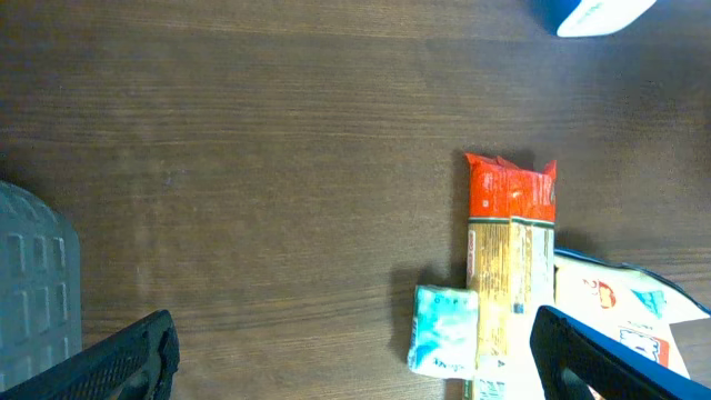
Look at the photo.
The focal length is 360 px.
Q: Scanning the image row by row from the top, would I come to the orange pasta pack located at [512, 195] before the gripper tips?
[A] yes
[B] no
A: [A] yes
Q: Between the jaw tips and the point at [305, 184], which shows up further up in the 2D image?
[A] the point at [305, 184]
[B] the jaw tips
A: [A] the point at [305, 184]
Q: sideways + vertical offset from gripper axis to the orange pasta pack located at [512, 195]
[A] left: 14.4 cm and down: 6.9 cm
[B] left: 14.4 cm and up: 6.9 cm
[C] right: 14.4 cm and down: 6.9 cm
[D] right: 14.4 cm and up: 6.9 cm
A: [C] right: 14.4 cm and down: 6.9 cm
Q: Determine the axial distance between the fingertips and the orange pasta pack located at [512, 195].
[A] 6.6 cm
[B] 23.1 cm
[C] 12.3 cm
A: [B] 23.1 cm
